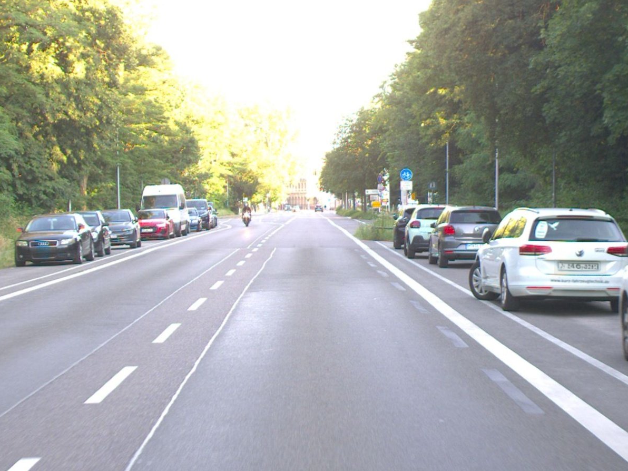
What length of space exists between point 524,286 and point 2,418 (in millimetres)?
13056

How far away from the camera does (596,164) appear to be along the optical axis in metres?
64.4

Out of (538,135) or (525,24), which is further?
(538,135)

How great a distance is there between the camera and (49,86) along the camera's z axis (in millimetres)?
71766

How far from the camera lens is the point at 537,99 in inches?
2194

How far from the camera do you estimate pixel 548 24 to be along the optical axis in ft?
180

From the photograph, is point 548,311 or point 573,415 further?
point 548,311

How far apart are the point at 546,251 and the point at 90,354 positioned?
834cm

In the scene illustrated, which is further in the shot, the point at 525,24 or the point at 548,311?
the point at 525,24

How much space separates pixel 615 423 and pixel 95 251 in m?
37.6

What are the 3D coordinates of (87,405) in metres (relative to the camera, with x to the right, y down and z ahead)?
(-1.72, 1.28, 13.71)

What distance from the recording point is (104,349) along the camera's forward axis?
19339 mm

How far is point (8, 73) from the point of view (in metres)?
72.6

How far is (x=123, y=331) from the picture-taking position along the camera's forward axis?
22.0 metres

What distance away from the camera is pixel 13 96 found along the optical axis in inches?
2863

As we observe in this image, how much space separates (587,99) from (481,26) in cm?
538

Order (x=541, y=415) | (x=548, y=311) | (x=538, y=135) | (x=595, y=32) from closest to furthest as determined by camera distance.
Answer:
(x=541, y=415) → (x=548, y=311) → (x=595, y=32) → (x=538, y=135)

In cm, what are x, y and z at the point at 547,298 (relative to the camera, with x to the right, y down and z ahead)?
(321, 86, 2483)

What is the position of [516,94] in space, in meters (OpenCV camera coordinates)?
(6.33, -4.39, 56.56)

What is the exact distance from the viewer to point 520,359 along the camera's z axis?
58.5ft

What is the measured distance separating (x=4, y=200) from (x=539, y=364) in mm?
62773

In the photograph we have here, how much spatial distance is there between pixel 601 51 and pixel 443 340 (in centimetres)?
2687

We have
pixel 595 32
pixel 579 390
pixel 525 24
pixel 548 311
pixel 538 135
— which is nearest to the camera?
pixel 579 390
